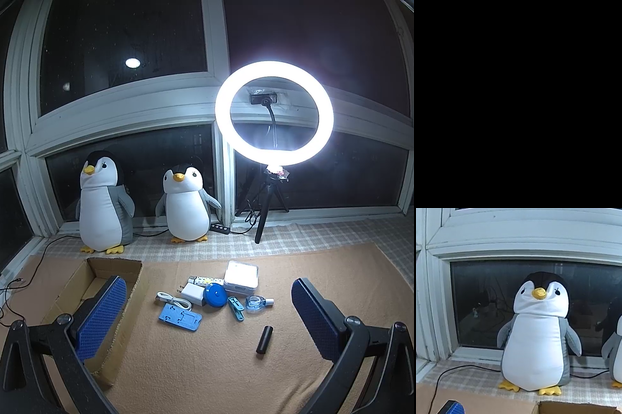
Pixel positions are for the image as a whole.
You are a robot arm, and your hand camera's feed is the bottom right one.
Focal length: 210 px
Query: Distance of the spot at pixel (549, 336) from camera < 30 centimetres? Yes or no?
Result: no
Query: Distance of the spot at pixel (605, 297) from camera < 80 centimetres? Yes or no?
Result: yes
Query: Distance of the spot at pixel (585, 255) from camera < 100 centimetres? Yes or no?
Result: yes
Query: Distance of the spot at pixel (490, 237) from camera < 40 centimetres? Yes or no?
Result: no
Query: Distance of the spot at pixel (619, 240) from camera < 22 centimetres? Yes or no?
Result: no
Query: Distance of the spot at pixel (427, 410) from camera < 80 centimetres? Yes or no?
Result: yes
